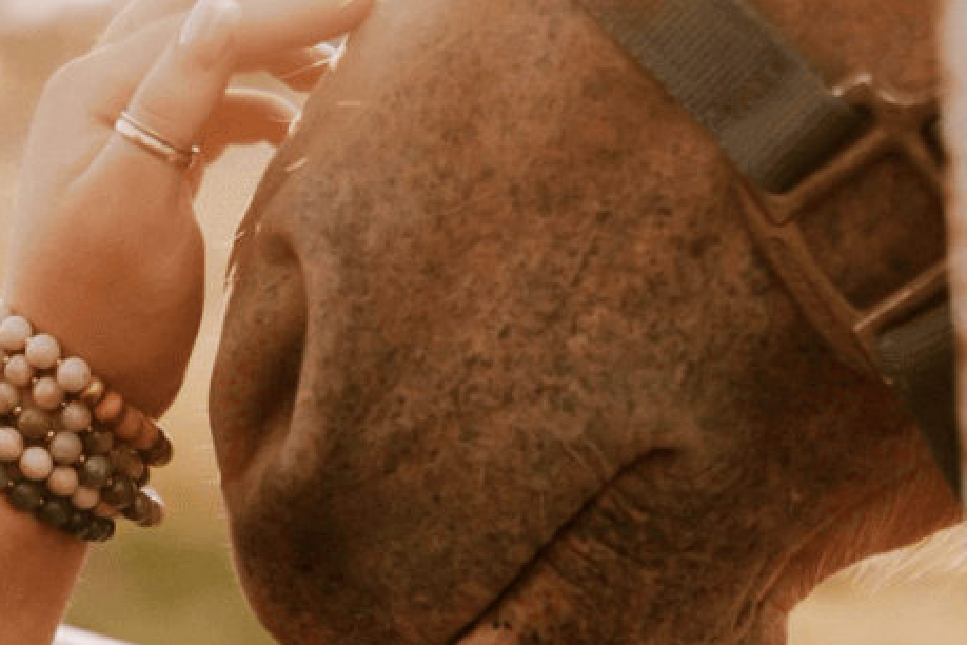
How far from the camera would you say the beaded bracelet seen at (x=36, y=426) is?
Somewhere near 71.1 cm.
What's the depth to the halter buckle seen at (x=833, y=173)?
I'd say 68.8 cm.
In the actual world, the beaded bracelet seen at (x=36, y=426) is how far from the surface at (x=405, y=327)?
Around 11.1 cm, point to point.
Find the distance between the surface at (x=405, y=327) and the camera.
It's 74.6 cm away.
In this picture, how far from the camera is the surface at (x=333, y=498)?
Looks like 76.0 cm.
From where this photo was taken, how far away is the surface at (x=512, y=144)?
About 73.9 cm.
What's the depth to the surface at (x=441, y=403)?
It's about 74.3 cm away.
